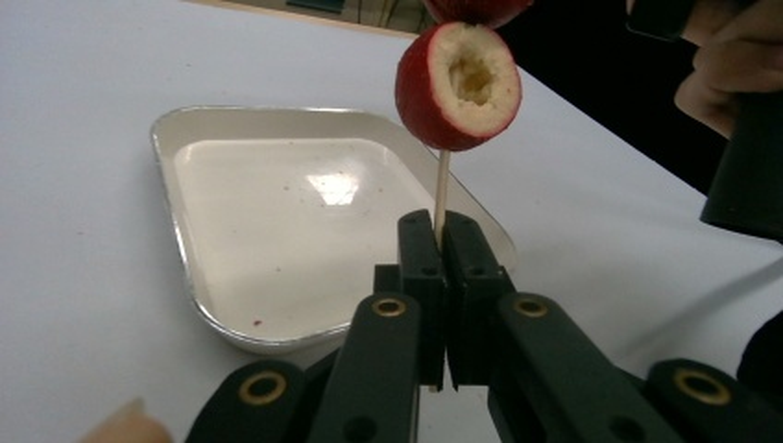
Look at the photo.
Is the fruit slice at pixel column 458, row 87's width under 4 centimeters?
yep

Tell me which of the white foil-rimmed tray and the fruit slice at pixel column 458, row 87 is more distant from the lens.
the white foil-rimmed tray

